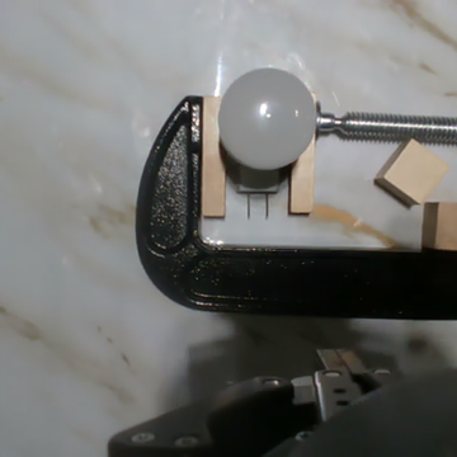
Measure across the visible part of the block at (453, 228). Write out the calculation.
Physical span ≈ 2.9 cm
Opposite edges: (452, 250), (455, 204)
Span in pixels = √((455 - 452)² + (250 - 204)²) = 46 px
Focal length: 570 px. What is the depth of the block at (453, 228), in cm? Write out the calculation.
Depth = focal length × physical span / span in pixels = 570 × 2.9 / 46 = 35.9 cm
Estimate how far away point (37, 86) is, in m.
0.382
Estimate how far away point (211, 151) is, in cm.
36.1
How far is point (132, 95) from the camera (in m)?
0.383
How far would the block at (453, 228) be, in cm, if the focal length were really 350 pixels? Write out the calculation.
Depth = focal length × physical span / span in pixels = 350 × 2.9 / 46 = 22.1 cm
